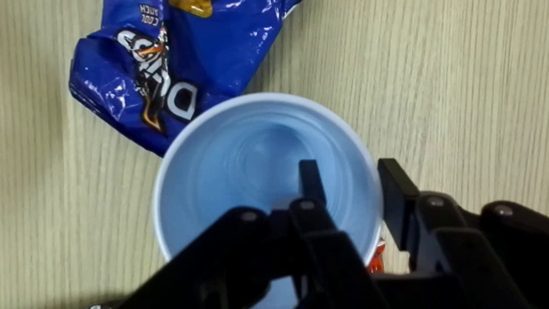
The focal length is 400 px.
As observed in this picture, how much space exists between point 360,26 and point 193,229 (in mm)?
178

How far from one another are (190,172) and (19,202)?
0.177 metres

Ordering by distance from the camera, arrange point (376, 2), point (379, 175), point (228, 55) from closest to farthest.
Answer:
point (379, 175) → point (228, 55) → point (376, 2)

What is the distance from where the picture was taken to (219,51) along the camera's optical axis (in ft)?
0.768

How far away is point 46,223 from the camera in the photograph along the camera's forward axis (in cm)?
28.5

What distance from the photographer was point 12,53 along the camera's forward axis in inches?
10.66

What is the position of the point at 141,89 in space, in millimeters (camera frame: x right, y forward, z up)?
(-76, 229, 37)

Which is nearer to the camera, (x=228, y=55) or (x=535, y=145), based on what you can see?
(x=228, y=55)

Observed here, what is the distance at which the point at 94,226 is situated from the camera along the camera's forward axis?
0.286 meters

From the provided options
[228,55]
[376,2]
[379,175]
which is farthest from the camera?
[376,2]

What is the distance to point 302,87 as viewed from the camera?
10.84 inches

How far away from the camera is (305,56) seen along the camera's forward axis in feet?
0.894

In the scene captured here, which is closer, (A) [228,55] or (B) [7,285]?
(A) [228,55]

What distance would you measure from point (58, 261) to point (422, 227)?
0.266 metres

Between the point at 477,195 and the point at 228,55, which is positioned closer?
the point at 228,55

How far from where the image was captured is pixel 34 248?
0.943 feet

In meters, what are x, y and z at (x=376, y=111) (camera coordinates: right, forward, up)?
(0.071, 0.277, 0.030)

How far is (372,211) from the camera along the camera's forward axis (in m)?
0.156

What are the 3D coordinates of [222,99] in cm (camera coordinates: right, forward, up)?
(-3.1, 24.0, 3.3)

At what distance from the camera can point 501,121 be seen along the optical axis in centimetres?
27.9

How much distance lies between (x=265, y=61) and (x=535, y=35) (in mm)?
184

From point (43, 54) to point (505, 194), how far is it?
0.334 m

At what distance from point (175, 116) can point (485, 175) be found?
21.6 centimetres
